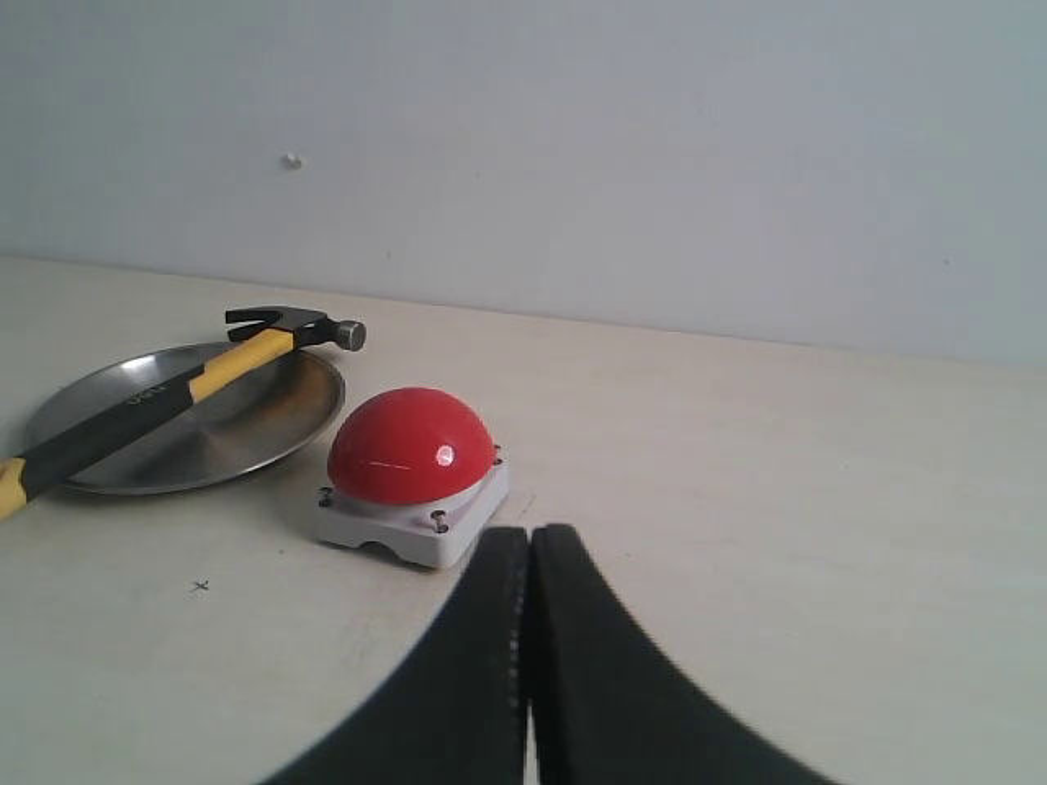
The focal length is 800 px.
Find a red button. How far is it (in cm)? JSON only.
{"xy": [413, 445], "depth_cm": 42.0}
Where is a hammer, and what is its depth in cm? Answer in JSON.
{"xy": [282, 327], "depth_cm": 60.7}
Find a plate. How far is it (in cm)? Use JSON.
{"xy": [278, 408], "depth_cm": 59.0}
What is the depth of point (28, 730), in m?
0.341
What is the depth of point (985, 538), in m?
0.447
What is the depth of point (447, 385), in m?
0.628
